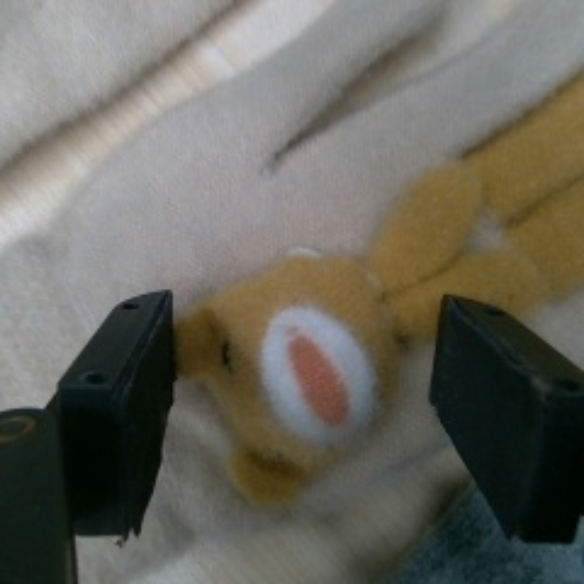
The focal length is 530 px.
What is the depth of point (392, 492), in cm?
11.7
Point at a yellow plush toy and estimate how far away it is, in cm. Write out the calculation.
Position in the image: (577, 191)
Opposite edges: (435, 172), (529, 311)
Span in pixels = √((529 − 435)² + (311 − 172)²) = 168 px
Actual span ≈ 3.4 cm
Distance from the camera = focal length × actual span / span in pixels = 530 × 3.4 / 168 = 10.7 cm
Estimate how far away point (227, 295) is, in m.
0.103
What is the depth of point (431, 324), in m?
0.106
